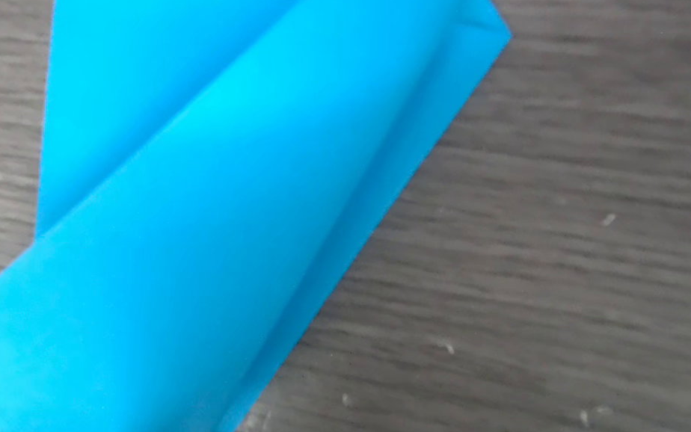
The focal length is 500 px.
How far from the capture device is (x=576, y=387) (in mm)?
92

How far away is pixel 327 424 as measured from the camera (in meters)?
0.10

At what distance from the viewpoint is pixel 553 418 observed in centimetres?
9.3

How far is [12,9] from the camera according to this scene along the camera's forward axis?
0.09 m

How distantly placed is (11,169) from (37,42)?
2.5cm

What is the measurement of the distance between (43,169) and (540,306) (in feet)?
0.32

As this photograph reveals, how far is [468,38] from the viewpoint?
8.5cm

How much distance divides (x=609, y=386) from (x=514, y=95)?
0.157 feet

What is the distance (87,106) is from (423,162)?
0.06 metres

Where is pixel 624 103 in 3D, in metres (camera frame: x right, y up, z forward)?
(0.041, 0.016, 0.085)

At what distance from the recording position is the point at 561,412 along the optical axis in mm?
93

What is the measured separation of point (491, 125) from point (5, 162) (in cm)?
9.6

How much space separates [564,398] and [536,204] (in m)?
0.03

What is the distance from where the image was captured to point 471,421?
0.309ft

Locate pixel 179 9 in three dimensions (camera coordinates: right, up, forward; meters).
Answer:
(-0.030, 0.035, 0.087)

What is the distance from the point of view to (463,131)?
0.09 metres

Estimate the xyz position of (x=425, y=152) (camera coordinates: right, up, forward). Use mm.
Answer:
(12, 10, 88)

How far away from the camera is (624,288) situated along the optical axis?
0.291 ft
